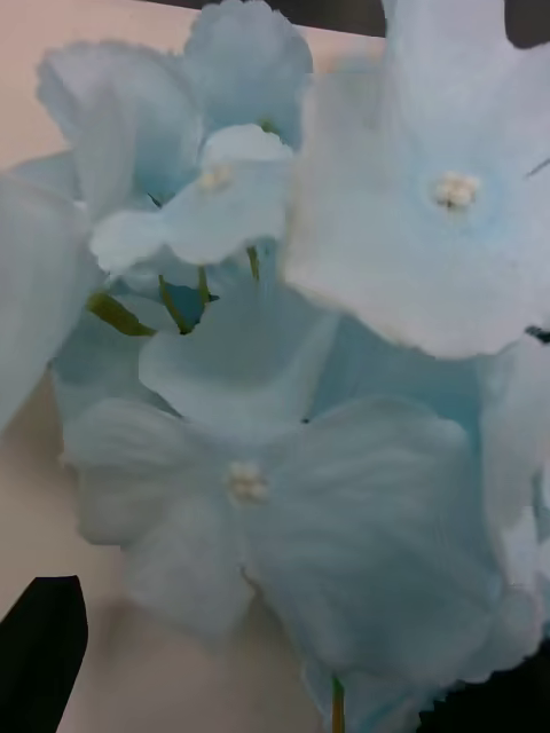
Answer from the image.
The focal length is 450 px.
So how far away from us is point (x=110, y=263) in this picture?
Somewhere near 5.2 centimeters.
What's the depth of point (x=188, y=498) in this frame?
The camera is 6.4 centimeters from point (x=188, y=498).
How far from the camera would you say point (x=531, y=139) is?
The camera is 6.1 centimeters from point (x=531, y=139).
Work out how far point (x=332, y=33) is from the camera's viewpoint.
21.5 centimeters, roughly.
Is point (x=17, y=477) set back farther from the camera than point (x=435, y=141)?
yes
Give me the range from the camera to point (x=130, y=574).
7.2 centimeters or so.
